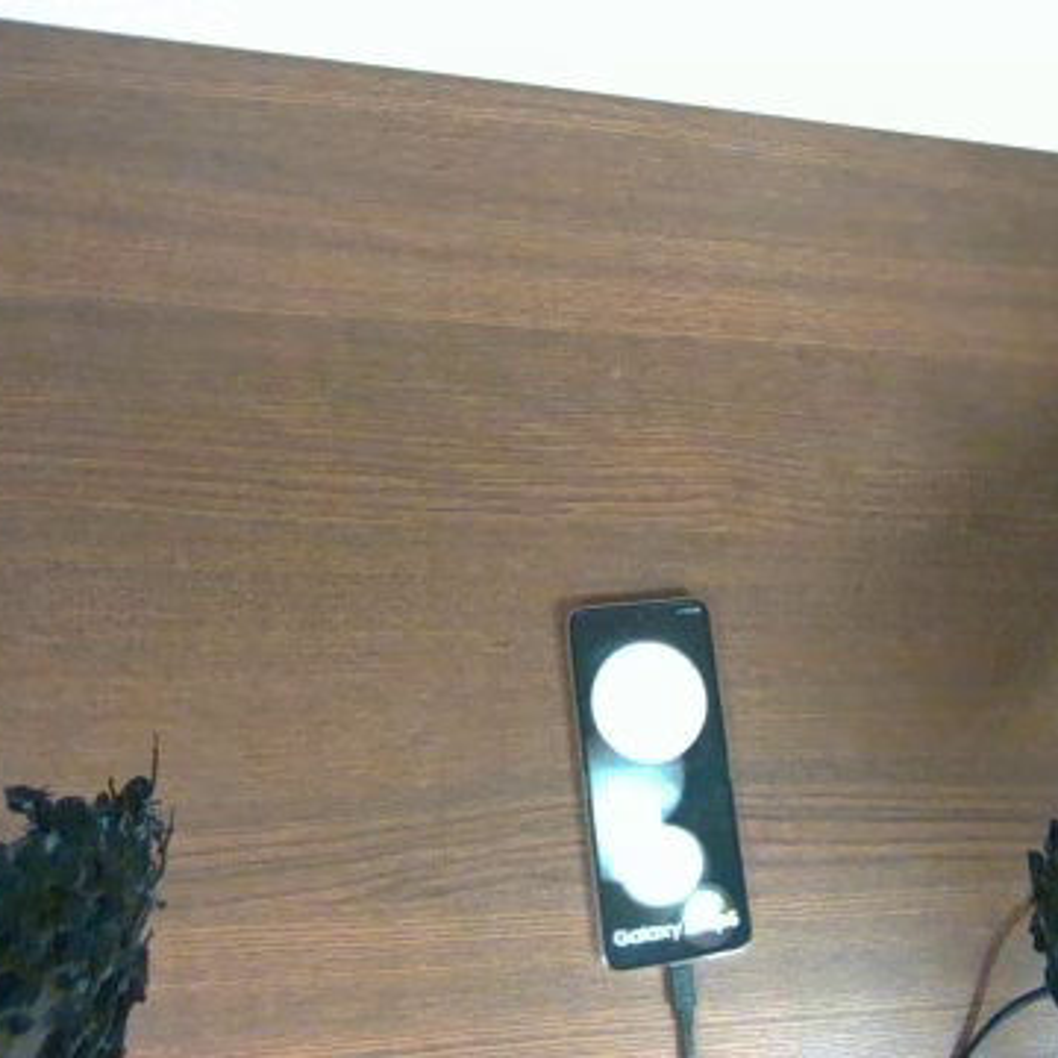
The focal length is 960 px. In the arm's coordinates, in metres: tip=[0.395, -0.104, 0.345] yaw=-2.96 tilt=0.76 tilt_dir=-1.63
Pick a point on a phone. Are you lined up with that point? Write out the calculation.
Phone: at (645, 662)
Going straight down, the gripper lands at: (436, 813)
Gap right in the image ~ 0.094 m
Gap up in the image ~ 0.071 m
Image right, in the arm's axes = (cos(yaw), sin(yaw)) = (cos(-2.96), sin(-2.96)) = (-0.984, -0.181)
Image up, in the arm's axes = (-sin(yaw), cos(yaw)) = (0.181, -0.984)
Move = gap right * image right + gap up * image up = 0.094 * (-0.984, -0.181) + 0.071 * (0.181, -0.984) = (-0.080, -0.087) m
Target = tip + move = (0.395, -0.104) + (-0.080, -0.087) = (0.315, -0.191) m
Length of the move = sqrt((-0.080)**2 + (-0.087)**2) = 0.118 m
Lined up (within 0.02 m)? 0.118 >= 0.02, so no
